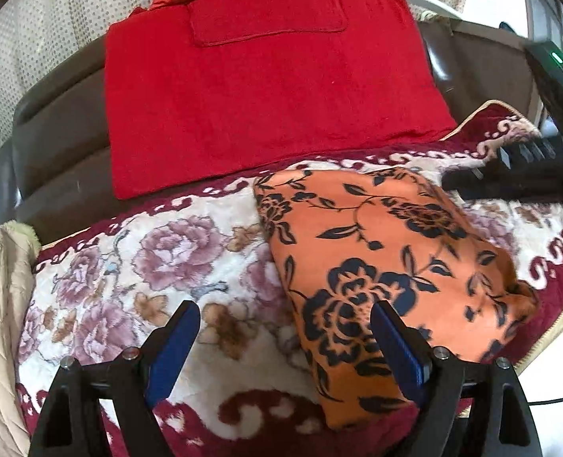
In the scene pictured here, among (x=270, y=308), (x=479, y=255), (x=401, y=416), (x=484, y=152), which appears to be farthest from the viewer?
(x=484, y=152)

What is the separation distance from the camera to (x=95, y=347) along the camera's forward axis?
0.205m

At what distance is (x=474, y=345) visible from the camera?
11.2 cm

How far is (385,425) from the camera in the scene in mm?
136

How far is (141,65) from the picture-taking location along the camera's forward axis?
1.307ft

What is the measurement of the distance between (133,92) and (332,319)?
1.888 feet

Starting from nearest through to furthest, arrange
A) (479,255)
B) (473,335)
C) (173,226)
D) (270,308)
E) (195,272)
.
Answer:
(473,335)
(479,255)
(270,308)
(195,272)
(173,226)

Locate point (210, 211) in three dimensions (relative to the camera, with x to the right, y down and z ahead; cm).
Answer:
(-10.9, -2.6, 36.2)

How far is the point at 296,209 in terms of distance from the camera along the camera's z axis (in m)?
0.247

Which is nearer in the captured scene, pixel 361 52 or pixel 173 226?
pixel 173 226

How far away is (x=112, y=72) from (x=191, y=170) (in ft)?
1.128

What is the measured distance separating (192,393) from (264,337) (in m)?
0.090

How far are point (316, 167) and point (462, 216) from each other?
0.241m

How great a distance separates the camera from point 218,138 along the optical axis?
46.0cm

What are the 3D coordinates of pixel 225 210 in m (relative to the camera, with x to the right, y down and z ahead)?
(-0.084, -0.028, 0.359)

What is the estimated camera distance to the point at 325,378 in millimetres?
131

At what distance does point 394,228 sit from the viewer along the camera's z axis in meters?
0.193

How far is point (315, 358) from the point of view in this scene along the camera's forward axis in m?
0.144

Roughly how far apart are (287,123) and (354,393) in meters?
0.474

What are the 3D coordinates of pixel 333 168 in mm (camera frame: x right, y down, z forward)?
(86, -99, 389)

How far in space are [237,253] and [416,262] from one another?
0.678 feet

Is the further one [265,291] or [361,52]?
[361,52]

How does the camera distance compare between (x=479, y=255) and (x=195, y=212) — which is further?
(x=195, y=212)
